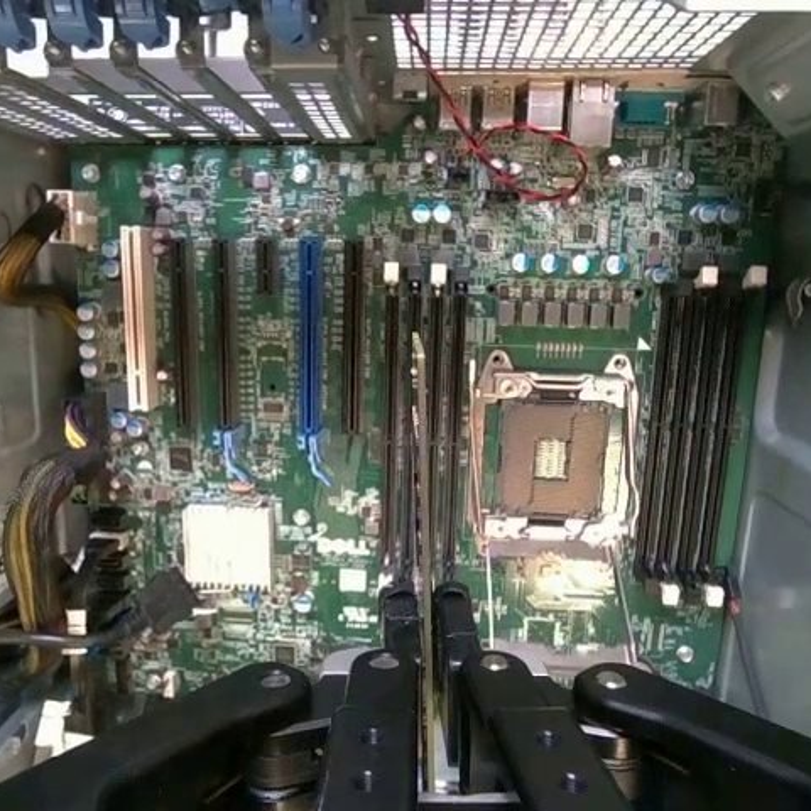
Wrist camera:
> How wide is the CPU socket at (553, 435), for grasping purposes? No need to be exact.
I'd say 3in.
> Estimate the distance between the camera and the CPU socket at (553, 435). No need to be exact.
That's 12in.
